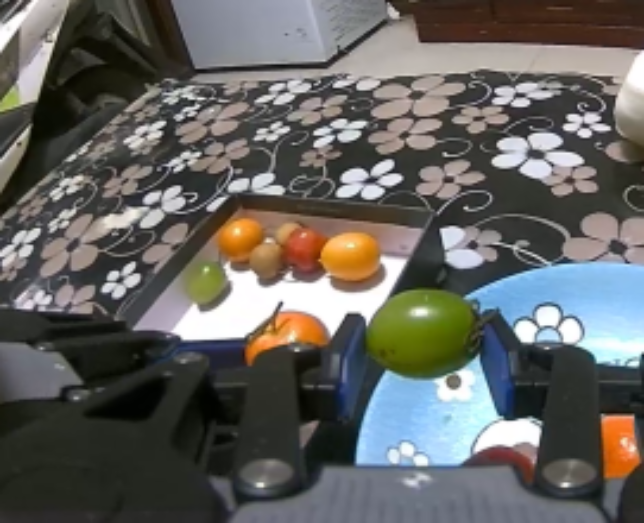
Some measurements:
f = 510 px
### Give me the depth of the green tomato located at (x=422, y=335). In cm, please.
Depth: 13.0 centimeters.

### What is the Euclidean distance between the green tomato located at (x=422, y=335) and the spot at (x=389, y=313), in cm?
The distance is about 1.2 centimeters.

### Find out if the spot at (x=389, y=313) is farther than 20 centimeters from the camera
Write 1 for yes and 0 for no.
0

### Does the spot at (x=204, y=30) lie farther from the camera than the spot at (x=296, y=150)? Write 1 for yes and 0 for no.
1

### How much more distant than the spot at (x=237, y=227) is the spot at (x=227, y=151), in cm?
It's 17.7 centimeters deeper.

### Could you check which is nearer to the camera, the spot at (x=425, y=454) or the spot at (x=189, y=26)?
The spot at (x=425, y=454) sits closer.

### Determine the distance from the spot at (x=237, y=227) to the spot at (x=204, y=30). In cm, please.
Approximately 206.7 centimeters.

